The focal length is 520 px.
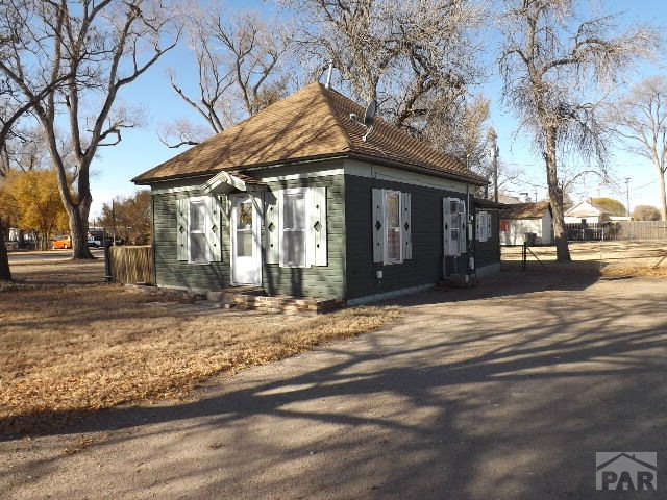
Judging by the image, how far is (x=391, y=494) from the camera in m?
3.16

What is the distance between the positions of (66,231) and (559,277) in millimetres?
65860

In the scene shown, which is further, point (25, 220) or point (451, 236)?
point (25, 220)

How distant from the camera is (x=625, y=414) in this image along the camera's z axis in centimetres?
430

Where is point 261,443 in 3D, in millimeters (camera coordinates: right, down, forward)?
(-559, 1493, 4035)

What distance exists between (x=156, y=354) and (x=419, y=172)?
8.22m

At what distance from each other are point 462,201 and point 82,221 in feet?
77.8

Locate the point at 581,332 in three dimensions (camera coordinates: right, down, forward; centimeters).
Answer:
(361, 121, 763)

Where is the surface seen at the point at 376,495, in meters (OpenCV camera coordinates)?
(0.26, 1.48, 3.16)

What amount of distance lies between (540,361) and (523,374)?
590 millimetres

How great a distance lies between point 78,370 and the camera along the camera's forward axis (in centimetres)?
623

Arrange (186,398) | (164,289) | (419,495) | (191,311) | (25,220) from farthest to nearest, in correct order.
(25,220) > (164,289) > (191,311) > (186,398) > (419,495)

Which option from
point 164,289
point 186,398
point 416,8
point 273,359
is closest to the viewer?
point 186,398

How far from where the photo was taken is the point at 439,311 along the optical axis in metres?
10.0

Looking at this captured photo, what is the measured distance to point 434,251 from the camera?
14.0m

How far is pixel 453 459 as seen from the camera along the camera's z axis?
3570 mm

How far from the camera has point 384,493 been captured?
318cm

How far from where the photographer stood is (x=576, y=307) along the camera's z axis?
10117 millimetres

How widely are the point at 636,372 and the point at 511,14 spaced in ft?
68.9

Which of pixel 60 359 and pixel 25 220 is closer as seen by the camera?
pixel 60 359

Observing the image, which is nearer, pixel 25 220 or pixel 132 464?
pixel 132 464

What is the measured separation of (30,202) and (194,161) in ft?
149

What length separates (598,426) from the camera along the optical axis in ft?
13.3
